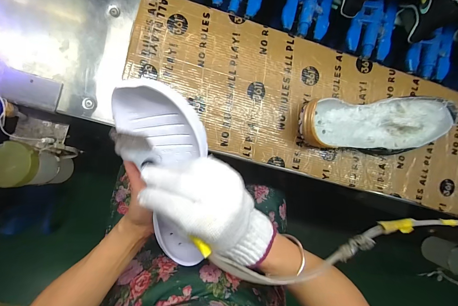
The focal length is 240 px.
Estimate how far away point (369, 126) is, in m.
0.384
